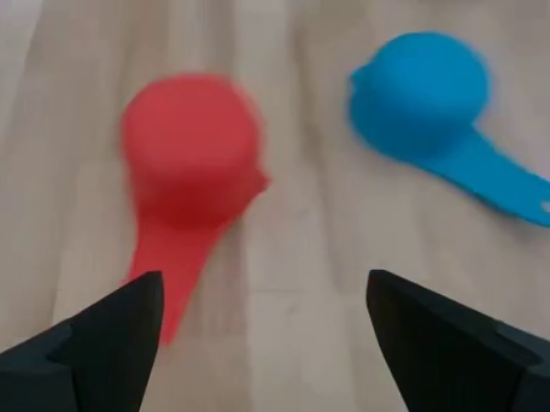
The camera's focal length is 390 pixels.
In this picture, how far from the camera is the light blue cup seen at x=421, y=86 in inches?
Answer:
7.9 inches
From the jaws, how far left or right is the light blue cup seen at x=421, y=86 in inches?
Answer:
3.5 inches to the right
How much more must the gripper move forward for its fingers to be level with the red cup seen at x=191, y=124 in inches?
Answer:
3.5 inches
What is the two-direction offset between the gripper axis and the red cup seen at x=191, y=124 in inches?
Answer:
1.1 inches to the left / 1.3 inches up
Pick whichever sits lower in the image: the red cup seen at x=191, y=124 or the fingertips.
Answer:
the fingertips
